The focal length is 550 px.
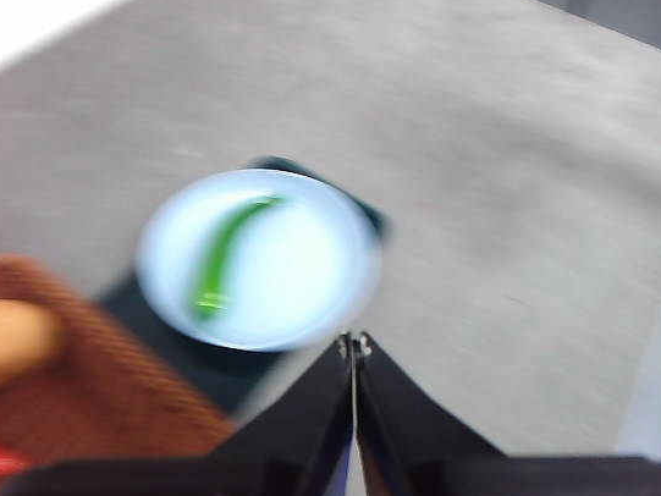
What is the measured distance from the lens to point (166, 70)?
0.691 metres

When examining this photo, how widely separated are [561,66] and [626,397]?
466 mm

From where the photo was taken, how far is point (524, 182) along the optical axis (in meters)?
0.610

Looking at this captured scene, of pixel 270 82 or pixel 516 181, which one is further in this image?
pixel 270 82

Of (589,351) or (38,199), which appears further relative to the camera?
(38,199)

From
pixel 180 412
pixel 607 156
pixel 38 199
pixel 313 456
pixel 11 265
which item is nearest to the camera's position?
pixel 313 456

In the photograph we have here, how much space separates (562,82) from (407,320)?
1.407 feet

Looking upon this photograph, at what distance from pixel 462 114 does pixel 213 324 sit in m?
0.396

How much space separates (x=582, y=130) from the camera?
0.666 meters

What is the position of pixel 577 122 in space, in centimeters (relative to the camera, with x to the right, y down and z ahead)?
(30.5, -15.5, 67.3)

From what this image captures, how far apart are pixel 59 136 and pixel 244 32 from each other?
276 mm

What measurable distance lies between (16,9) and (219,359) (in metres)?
0.493

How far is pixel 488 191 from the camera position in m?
0.600

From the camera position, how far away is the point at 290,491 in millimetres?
68

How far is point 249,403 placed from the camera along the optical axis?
1.477 feet

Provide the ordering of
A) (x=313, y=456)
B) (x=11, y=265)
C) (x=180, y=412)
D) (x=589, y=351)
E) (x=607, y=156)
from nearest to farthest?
(x=313, y=456), (x=180, y=412), (x=11, y=265), (x=589, y=351), (x=607, y=156)

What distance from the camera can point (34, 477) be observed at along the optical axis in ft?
0.187

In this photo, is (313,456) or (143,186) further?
(143,186)

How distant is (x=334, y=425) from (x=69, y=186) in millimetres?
554

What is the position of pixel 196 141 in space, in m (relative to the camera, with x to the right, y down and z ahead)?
(-0.149, -0.119, 0.624)

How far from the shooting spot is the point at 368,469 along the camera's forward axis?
10.5 cm

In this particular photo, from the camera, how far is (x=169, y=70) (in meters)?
0.692

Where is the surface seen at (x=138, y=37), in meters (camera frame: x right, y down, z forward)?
(-0.247, -0.272, 0.725)
